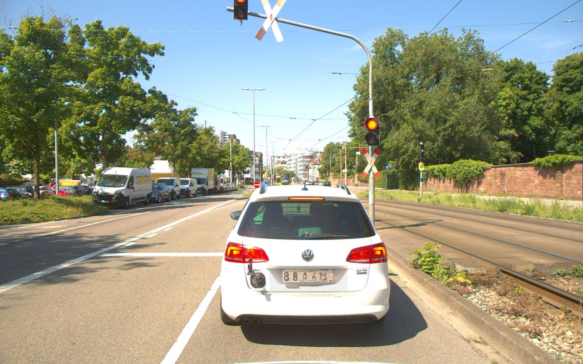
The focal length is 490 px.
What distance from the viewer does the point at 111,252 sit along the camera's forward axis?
10509mm

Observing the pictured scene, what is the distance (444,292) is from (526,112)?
78.9 meters

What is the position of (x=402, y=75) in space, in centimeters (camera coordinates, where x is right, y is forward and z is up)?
(1265, 5817, 1169)

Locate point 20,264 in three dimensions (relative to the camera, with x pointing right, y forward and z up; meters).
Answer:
(-5.07, 9.02, -1.51)

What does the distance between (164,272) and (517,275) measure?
18.3ft

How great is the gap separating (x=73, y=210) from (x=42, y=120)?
4.28 m

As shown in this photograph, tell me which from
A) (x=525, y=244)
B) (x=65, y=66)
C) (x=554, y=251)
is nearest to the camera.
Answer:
(x=554, y=251)

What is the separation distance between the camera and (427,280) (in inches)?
276

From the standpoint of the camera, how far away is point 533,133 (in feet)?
252

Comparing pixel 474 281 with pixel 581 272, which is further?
pixel 581 272

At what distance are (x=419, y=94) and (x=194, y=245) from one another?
1684 inches

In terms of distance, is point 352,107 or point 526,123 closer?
point 352,107

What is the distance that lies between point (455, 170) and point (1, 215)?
3258 centimetres

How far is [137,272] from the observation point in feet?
26.9

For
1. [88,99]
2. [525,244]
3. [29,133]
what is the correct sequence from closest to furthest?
[525,244] → [29,133] → [88,99]

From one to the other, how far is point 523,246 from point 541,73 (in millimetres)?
78691

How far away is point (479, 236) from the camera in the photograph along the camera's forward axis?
38.6 ft

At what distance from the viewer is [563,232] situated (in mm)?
12189

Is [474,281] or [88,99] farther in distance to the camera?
[88,99]

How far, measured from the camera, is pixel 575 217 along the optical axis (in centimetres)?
1482

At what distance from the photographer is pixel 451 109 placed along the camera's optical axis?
50.4 meters

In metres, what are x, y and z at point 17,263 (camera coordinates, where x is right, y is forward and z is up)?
(-5.22, 9.18, -1.50)

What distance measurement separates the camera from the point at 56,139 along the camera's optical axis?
28.7 m
